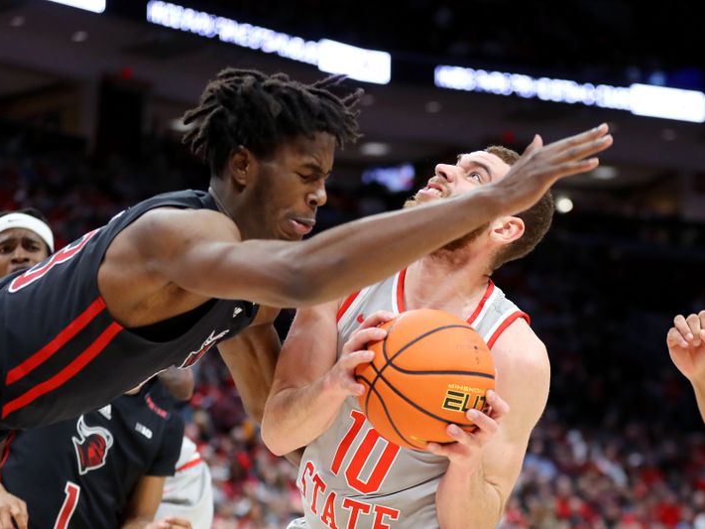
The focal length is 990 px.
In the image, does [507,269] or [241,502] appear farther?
[507,269]

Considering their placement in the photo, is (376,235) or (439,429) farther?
(439,429)

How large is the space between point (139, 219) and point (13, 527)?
1468mm

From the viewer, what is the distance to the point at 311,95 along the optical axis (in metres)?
2.91

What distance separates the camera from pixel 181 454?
17.0 ft

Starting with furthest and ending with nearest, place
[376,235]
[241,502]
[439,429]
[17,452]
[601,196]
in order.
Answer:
1. [601,196]
2. [241,502]
3. [17,452]
4. [439,429]
5. [376,235]

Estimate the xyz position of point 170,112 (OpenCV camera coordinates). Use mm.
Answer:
(-3855, -3206, 20937)

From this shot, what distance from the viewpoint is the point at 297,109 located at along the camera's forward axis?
284cm

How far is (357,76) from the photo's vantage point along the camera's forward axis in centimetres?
1902

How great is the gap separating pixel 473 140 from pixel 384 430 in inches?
805

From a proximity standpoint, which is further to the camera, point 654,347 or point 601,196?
point 601,196

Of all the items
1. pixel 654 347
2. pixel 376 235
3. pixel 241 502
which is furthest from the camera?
pixel 654 347

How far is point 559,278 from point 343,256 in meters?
19.8

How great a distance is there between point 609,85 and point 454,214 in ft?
63.7

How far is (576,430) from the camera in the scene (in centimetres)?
1710

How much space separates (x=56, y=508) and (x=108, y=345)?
1651 millimetres

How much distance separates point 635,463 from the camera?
16118 mm

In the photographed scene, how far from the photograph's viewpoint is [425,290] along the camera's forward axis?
11.3ft

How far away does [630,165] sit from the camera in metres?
24.3

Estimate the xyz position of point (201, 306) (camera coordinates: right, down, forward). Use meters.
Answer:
(-0.41, 0.11, 2.71)

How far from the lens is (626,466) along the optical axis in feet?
52.6

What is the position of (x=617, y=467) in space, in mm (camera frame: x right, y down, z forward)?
(4158, 3193, 15622)

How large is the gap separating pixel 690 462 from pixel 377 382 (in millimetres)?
15390
